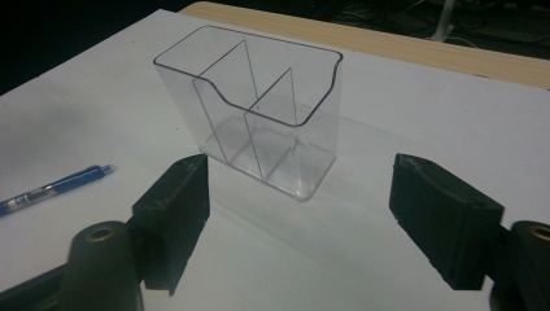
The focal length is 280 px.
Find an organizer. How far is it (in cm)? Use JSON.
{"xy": [253, 84], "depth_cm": 23.9}
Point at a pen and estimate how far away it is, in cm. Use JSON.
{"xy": [94, 172], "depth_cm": 26.7}
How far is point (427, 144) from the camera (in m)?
0.249
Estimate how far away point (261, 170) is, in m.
0.228
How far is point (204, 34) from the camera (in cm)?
23.0
